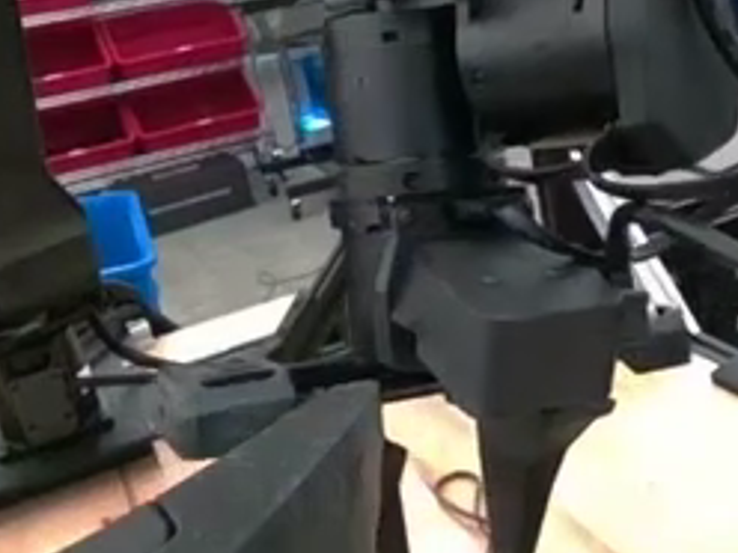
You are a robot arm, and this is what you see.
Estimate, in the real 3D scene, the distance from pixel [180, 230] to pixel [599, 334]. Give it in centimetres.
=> It's about 365 cm.
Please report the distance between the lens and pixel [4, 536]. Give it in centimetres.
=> Depth: 55 cm.
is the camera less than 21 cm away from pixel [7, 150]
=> no
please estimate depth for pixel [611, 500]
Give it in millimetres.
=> The depth is 456 mm.
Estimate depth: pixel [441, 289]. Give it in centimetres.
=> 27 cm.
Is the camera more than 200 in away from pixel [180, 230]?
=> no
